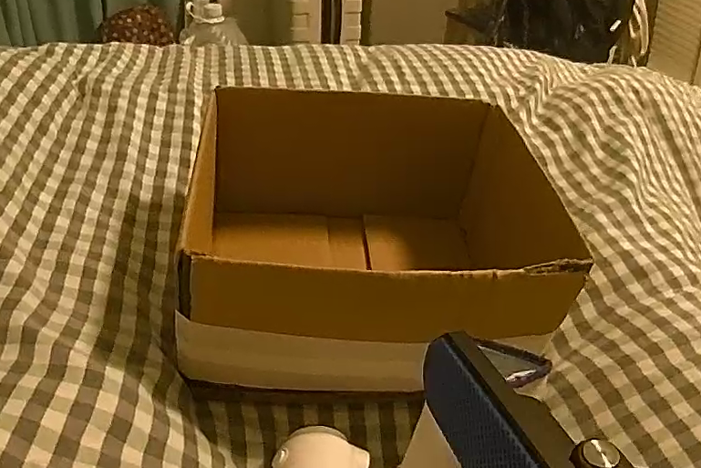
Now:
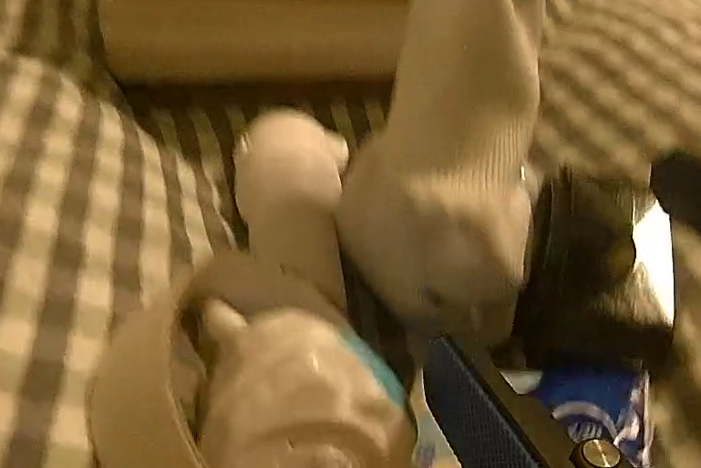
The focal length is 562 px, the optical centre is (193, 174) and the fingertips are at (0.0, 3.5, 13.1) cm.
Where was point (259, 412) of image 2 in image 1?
out of view
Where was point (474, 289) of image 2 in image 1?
out of view
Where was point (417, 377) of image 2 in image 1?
out of view
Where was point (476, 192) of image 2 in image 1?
out of view
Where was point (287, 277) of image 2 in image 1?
out of view
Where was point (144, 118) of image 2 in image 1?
[203, 416]
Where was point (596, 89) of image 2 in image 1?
[598, 411]
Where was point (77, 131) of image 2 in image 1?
[147, 445]
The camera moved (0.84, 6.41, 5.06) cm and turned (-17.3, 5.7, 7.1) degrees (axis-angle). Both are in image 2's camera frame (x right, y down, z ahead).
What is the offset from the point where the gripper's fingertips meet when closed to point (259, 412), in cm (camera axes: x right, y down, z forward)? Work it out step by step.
In image 1: out of view, so can't triangulate
Estimated depth ≈ 9.9 cm
Right of the camera ≈ 1.3 cm
Down from the camera ≈ 4.5 cm
From the fingertips = (right, down, depth) - fingertips = (1.3, 4.5, 9.9) - (0.0, 3.5, 13.1) = (1.3, 1.0, -3.2) cm
Would closing now pinch that exact spot? maybe
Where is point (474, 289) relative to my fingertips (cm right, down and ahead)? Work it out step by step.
In image 1: out of view, so can't triangulate
Estimated depth ≈ 13.9 cm
Right of the camera ≈ 7.8 cm
Down from the camera ≈ 3.2 cm
From the fingertips = (right, down, depth) - fingertips = (7.8, 3.2, 13.9) - (0.0, 3.5, 13.1) = (7.8, -0.3, 0.8) cm
Would closing now pinch that exact spot? no
